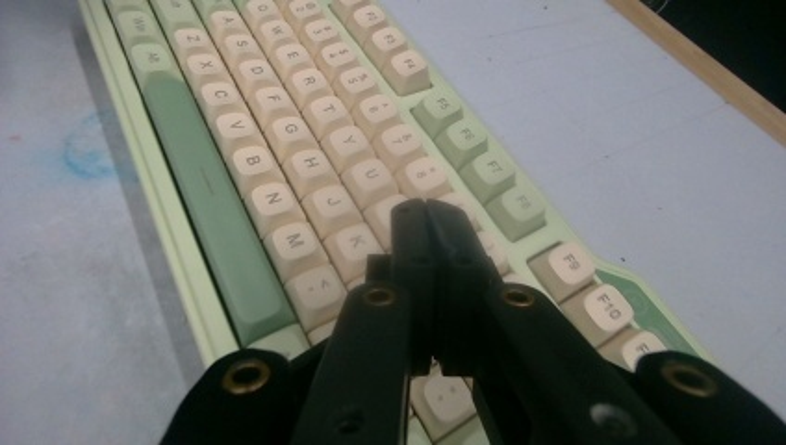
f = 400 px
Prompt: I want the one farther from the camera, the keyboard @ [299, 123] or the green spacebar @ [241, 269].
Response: That would be the keyboard.

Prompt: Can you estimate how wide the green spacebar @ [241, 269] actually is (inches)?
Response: Just about 0.7 in.

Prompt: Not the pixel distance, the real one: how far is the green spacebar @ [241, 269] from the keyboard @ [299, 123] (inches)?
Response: 2.6 in

